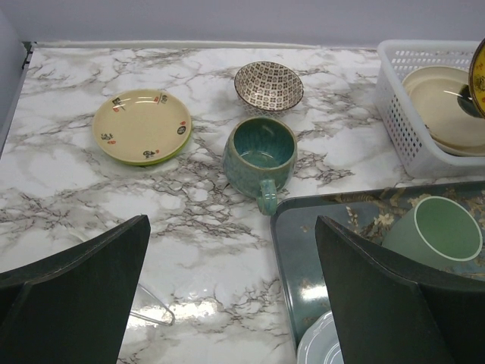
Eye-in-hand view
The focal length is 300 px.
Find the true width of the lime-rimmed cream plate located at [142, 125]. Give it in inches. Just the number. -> 6.0
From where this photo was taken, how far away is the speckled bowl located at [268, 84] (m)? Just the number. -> 0.540
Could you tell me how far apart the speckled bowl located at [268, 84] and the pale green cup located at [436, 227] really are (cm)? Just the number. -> 35.2
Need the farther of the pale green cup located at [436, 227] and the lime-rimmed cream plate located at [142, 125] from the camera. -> lime-rimmed cream plate
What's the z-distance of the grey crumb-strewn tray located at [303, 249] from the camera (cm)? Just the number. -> 41.5
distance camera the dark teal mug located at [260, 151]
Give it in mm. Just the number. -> 479
